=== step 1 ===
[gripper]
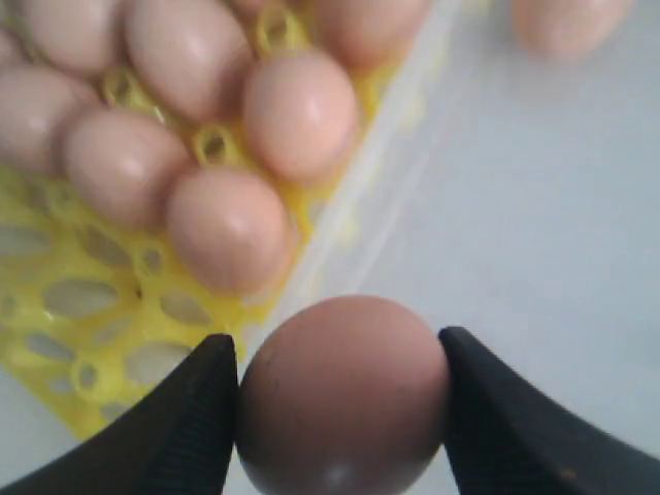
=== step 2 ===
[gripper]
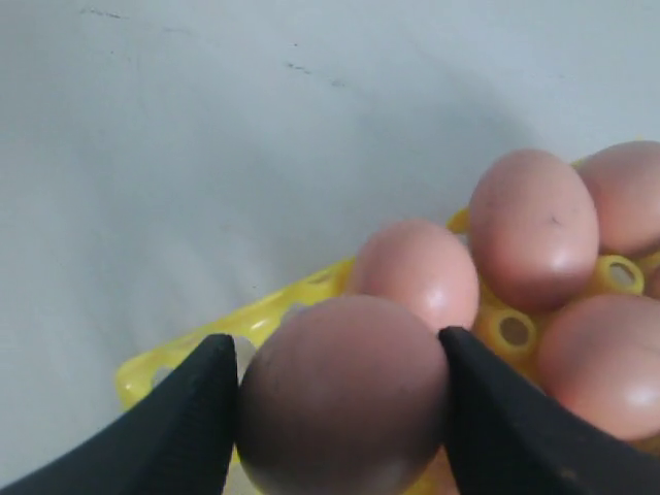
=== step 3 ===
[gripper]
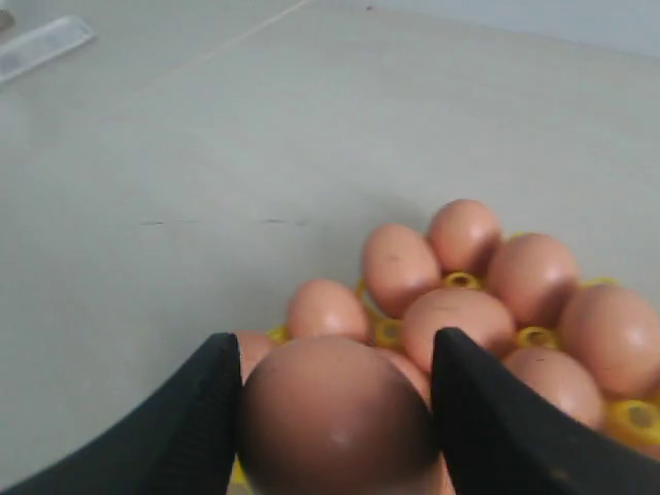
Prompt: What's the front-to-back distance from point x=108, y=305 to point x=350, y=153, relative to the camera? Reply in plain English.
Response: It's 0.068 metres deeper.

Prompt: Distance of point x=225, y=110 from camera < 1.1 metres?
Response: Yep

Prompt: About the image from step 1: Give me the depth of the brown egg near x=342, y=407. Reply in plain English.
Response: 0.093 metres from the camera.

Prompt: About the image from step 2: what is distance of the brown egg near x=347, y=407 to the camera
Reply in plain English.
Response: Roughly 0.091 metres.

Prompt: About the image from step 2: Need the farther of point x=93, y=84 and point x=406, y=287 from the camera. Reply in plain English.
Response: I'd go with point x=93, y=84.

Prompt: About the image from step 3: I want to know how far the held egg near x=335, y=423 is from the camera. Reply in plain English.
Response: It's 0.094 metres away.

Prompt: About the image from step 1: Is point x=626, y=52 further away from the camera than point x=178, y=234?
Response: Yep

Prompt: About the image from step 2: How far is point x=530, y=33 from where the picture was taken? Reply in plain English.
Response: Looks like 0.313 metres.

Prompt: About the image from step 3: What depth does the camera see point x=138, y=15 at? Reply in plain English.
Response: Looks like 0.915 metres.

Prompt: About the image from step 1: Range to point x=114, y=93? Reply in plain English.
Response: Roughly 0.200 metres.

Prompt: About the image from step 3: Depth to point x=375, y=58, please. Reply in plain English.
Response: Around 0.586 metres.

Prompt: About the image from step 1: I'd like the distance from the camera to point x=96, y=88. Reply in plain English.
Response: It's 0.205 metres away.

